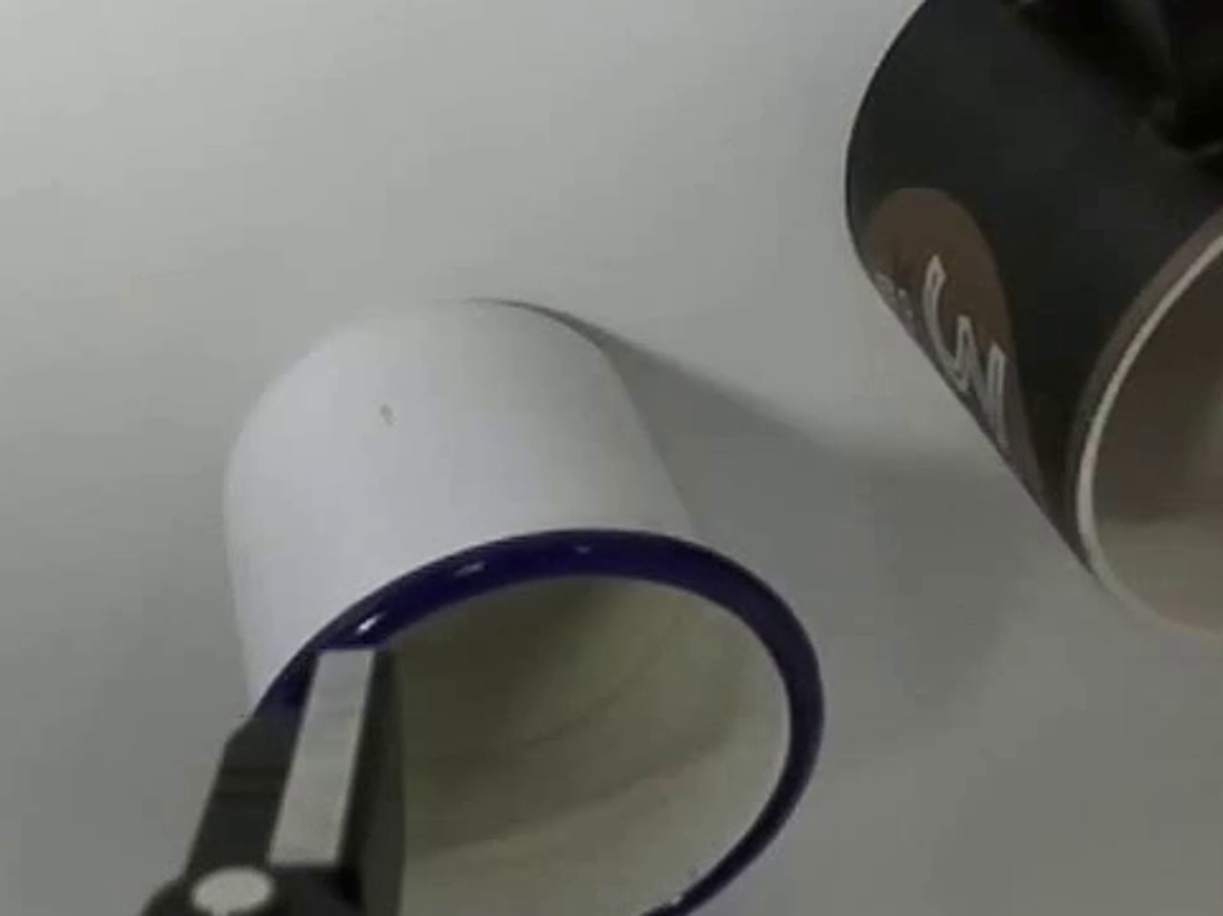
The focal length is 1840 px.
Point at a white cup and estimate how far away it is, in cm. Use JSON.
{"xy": [453, 510], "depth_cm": 25.4}
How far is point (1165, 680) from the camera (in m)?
0.40
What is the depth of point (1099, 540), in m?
0.25
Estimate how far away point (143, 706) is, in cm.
34.6
